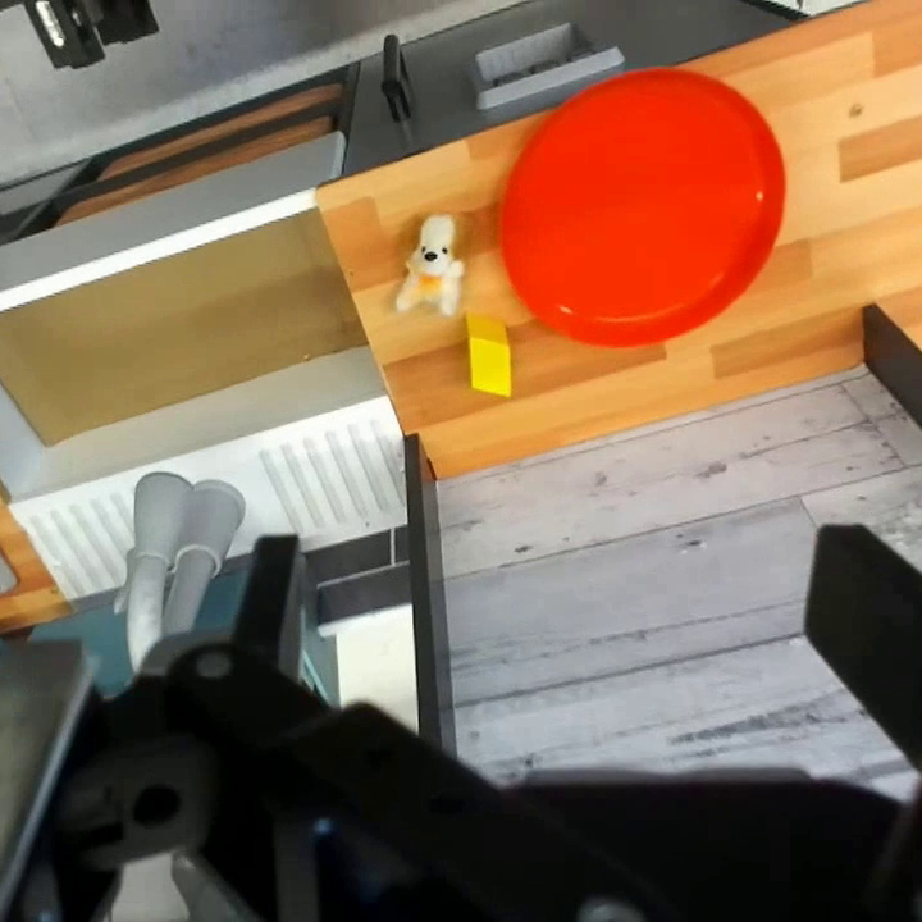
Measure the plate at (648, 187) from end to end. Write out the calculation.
True size ≈ 18.0 cm
Edges: (505, 262), (780, 153)
Size in the image = √((780 − 505)² + (262 − 153)²) = 296 px
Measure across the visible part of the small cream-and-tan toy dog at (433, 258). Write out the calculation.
True size ≈ 5.8 cm
Edges: (427, 302), (441, 215)
Size in the image = √((441 − 427)² + (302 − 215)²) = 88 px
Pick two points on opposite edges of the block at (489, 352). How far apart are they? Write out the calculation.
True size ≈ 5.2 cm
Edges: (487, 316), (492, 392)
Size in the image = √((492 − 487)² + (392 − 316)²) = 76 px
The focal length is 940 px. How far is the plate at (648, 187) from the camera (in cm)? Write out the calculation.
Distance from the camera = focal length × true size / size in the image = 940 × 18.0 / 296 = 57.2 cm
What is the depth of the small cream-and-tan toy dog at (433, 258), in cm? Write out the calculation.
Distance from the camera = focal length × true size / size in the image = 940 × 5.8 / 88 = 62.0 cm
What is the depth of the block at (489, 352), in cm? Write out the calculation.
Distance from the camera = focal length × true size / size in the image = 940 × 5.2 / 76 = 64.3 cm
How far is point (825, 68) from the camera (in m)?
0.569
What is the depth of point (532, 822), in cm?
8.0
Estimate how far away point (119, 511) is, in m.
0.798
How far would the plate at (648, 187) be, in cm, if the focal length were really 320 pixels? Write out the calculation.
Distance from the camera = focal length × true size / size in the image = 320 × 18.0 / 296 = 19.5 cm
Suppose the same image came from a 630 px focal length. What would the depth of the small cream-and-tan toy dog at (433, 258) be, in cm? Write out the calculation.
Distance from the camera = focal length × true size / size in the image = 630 × 5.8 / 88 = 41.5 cm
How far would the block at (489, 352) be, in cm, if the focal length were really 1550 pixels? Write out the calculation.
Distance from the camera = focal length × true size / size in the image = 1550 × 5.2 / 76 = 106.1 cm
